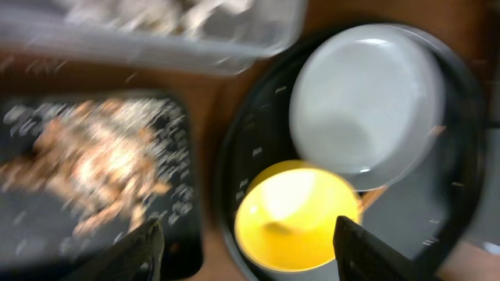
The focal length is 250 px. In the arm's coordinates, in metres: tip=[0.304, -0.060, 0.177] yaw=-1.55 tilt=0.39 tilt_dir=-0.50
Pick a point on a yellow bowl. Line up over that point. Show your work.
Yellow bowl: at (297, 215)
Where the gripper would land: (214, 151)
Error right in the picture ~ 0.095 m
Error up in the picture ~ -0.075 m
Picture right, in the arm's axes = (cos(yaw), sin(yaw)) = (cos(-1.55), sin(-1.55)) = (0.021, -1.000)
Picture up, in the arm's axes = (-sin(yaw), cos(yaw)) = (1.000, 0.021)
Move = error right * picture right + error up * picture up = 0.095 * (0.021, -1.000) + (-0.075) * (1.000, 0.021) = (-0.073, -0.097) m
Goal = tip + move = (0.304, -0.060) + (-0.073, -0.097) = (0.231, -0.157) m
Distance to move = sqrt((-0.073)**2 + (-0.097)**2) = 0.121 m
Lined up already (within 0.02 m)? 0.121 >= 0.02, so no
